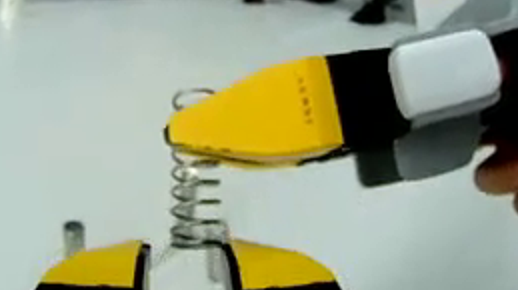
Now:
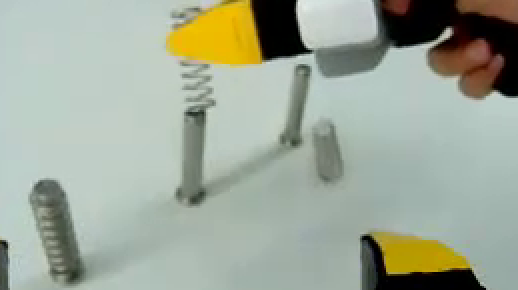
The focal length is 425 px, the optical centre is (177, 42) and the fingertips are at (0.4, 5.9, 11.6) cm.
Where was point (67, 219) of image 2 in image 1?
out of view
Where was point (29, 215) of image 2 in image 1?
out of view
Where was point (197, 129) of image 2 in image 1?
[76, 240]
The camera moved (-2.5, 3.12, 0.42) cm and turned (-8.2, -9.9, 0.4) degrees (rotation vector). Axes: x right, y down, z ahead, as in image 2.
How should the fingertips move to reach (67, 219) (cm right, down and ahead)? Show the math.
Match in image 1: out of view, so can't triangulate
Depth by eye ≈ 16.1 cm
Right of the camera ≈ -4.6 cm
Down from the camera ≈ 7.3 cm
Offset = (right, down, depth) - fingertips = (-4.6, 7.3, 16.1) - (0.4, 5.9, 11.6) = (-5.0, 1.4, 4.5) cm
If I closed now, would that point be between the fingertips? no
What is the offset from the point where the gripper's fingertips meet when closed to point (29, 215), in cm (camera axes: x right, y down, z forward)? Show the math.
Match in image 1: out of view, so can't triangulate
Depth by eye ≈ 21.1 cm
Right of the camera ≈ -8.2 cm
Down from the camera ≈ 9.5 cm
Offset = (right, down, depth) - fingertips = (-8.2, 9.5, 21.1) - (0.4, 5.9, 11.6) = (-8.6, 3.6, 9.5) cm
If I closed now, would that point be between the fingertips? no
